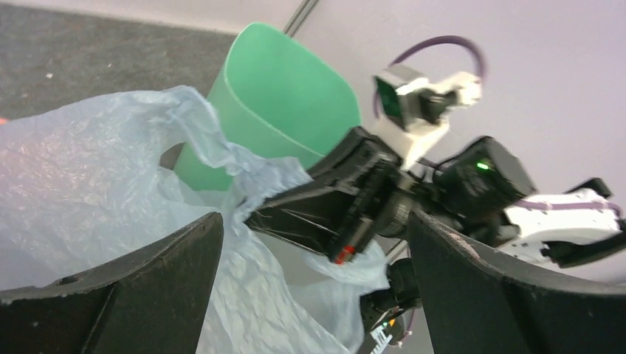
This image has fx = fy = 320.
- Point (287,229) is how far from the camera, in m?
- About 0.257 meters from the camera.
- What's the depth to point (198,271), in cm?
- 11.7 centimeters from the camera.
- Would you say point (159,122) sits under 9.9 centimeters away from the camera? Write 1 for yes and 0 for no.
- 0
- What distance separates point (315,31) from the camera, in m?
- Somewhere near 0.971 meters.
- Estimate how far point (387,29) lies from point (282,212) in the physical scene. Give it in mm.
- Roughly 754 millimeters in a straight line.
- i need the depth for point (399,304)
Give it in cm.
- Close to 60.2 centimeters.
